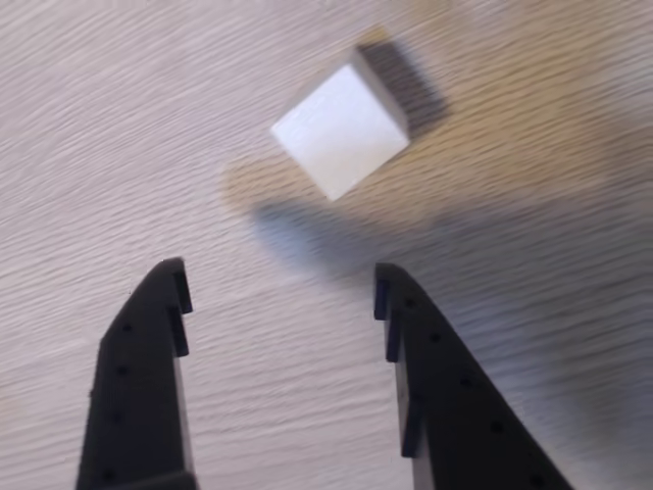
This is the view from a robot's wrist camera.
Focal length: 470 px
1. Does the gap between the lens and the loose block seen at (342, 130) exceed 3 inches? (yes/no)
yes
2. Does the gap between the lens and point (217, 107) exceed 3 inches? (yes/no)
yes
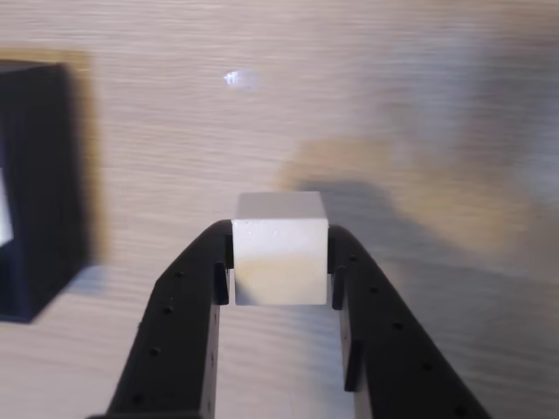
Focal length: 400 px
3. Does the gap between the lens and point (381, 240) exceed 3 inches? (yes/no)
yes
4. Does the gap between the lens and point (304, 51) exceed 20 inches? (yes/no)
no
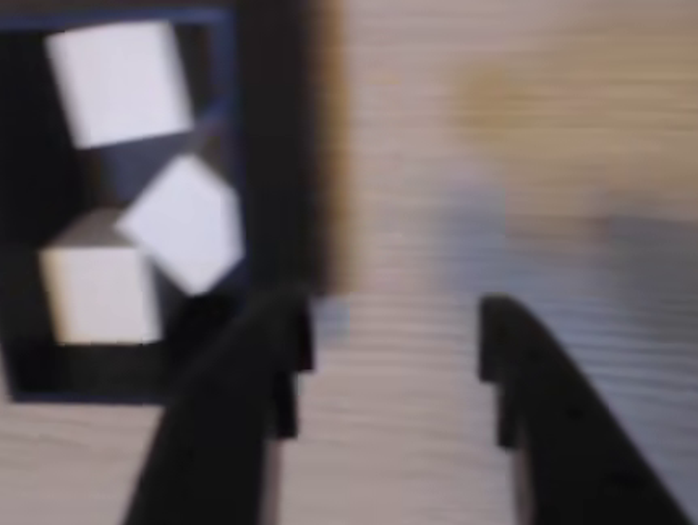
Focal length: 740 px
5. Does the gap between the lens and point (528, 159) exceed 4.3 inches? (yes/no)
yes
6. Does the gap between the lens and point (420, 18) exceed 10 inches? (yes/no)
no
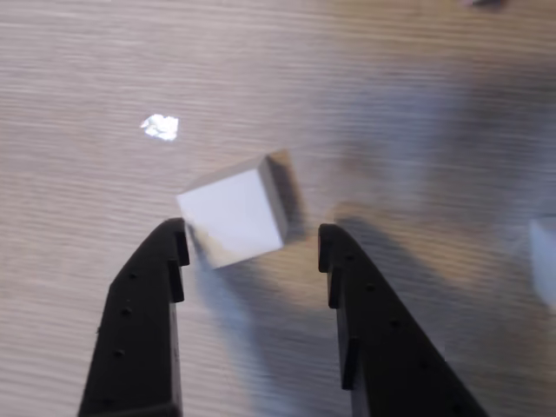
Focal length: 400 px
7. Does the gap between the lens and point (248, 240) exceed 6 inches? (yes/no)
no
8. Does the gap between the lens and the small bright glint seen at (159, 128) exceed 3 inches? (yes/no)
yes
